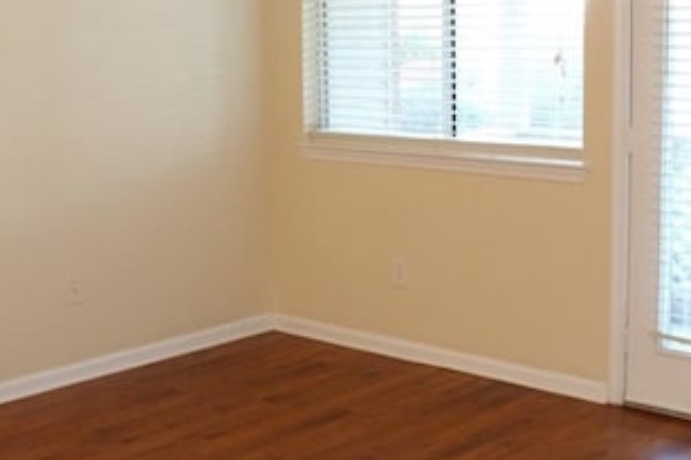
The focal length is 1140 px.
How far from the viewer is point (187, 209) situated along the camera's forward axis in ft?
17.2

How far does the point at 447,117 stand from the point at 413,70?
28cm

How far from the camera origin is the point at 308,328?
5.55 metres

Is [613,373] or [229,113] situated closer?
[613,373]

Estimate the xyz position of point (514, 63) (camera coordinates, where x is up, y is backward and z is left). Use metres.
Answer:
(0.68, -4.67, -0.70)

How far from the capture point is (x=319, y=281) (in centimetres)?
548

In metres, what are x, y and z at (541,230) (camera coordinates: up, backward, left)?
(0.00, -4.64, -0.79)

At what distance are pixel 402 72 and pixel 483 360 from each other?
4.29ft

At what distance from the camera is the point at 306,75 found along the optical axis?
17.7ft

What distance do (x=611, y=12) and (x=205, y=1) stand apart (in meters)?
1.90

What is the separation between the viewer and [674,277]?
4.29m

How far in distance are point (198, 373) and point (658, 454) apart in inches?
77.5

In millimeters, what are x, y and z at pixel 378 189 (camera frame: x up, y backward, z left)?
(185, -5189, -147)

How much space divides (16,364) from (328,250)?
5.03 ft

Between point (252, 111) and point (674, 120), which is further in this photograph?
point (252, 111)

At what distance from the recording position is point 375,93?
5.20 meters

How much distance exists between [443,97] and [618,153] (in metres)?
0.89

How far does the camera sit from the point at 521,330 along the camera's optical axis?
477cm

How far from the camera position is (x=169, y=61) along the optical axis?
5084 millimetres

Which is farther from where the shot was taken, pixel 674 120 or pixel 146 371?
pixel 146 371

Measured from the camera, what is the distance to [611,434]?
421 centimetres
